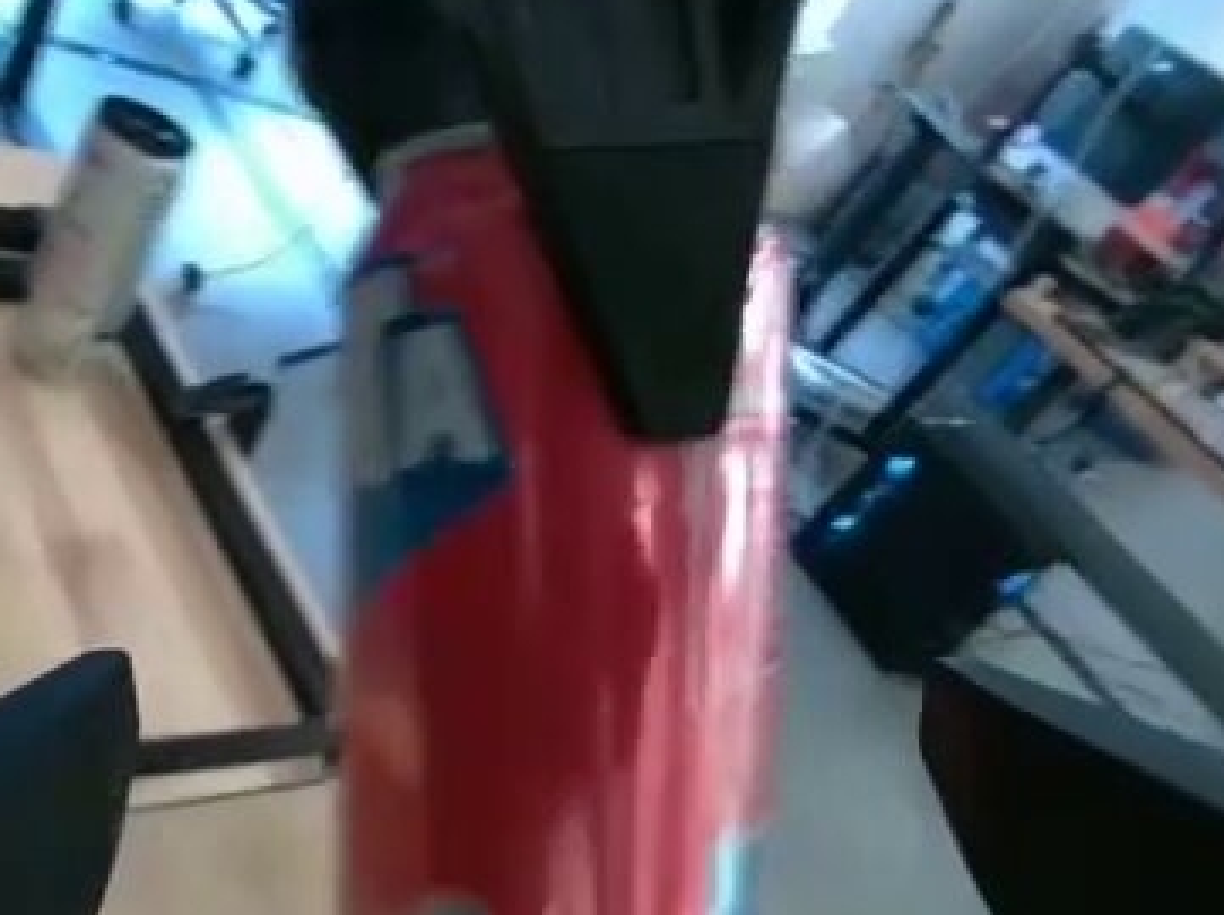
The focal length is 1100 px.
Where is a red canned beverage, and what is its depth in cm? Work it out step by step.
Location: (557, 682)
Opposite edges: (354, 581), (781, 593)
Size in pixels = √((781 − 354)² + (593 − 581)²) = 427 px
Physical size ≈ 5.9 cm
Depth = focal length × physical size ÷ size in pixels = 1100 × 5.9 ÷ 427 = 15.2 cm
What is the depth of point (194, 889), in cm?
29.3
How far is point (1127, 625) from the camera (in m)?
2.731
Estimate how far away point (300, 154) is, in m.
3.214
